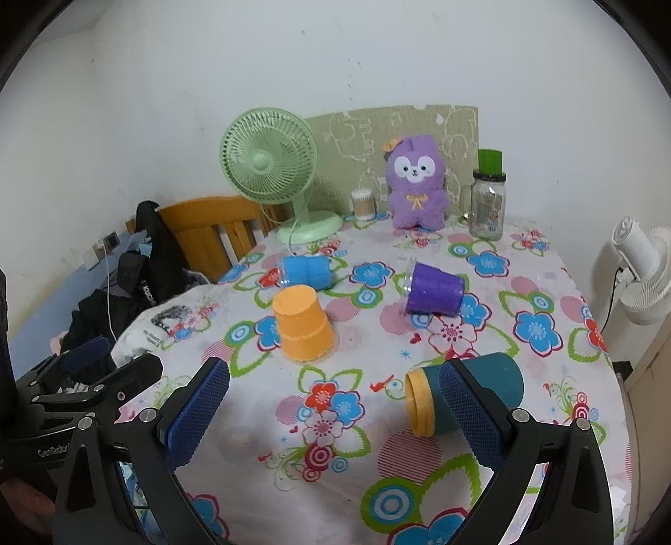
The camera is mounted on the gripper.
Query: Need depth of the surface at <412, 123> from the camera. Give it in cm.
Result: 49.8cm
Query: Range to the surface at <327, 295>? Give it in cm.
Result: 41.3cm
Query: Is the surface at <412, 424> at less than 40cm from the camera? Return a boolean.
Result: True
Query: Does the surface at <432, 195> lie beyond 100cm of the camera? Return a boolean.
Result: False
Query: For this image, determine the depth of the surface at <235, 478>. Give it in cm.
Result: 19.2cm
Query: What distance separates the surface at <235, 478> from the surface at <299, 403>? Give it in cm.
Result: 11.4cm
